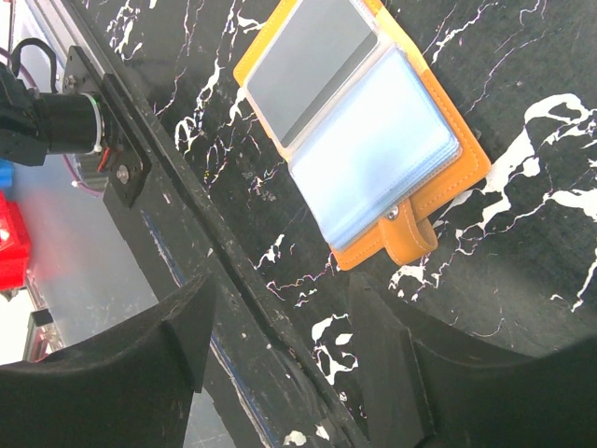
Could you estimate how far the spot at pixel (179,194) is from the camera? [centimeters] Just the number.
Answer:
37.0
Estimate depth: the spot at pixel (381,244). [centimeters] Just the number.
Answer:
21.6
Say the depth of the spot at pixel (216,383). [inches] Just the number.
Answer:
14.8
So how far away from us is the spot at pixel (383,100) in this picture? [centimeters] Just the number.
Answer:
20.0
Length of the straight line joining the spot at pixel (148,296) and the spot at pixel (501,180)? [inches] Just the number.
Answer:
14.7
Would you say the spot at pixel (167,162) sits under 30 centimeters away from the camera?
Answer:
No
